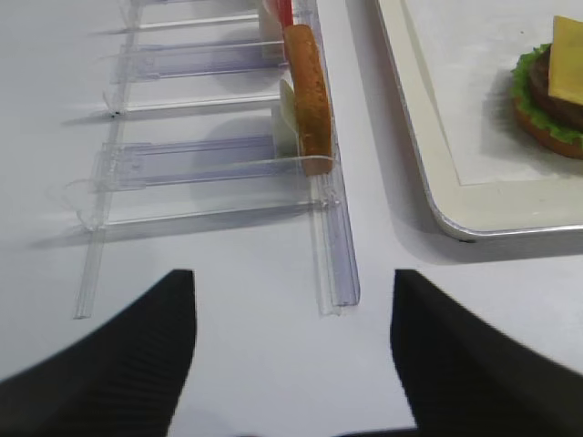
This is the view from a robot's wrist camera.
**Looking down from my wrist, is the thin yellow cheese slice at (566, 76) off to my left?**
no

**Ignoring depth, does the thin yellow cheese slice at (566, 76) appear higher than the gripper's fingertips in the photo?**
Yes.

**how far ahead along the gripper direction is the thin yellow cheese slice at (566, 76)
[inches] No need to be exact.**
8in ahead.

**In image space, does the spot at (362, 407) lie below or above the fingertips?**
The spot at (362, 407) appears below the fingertips in the image.

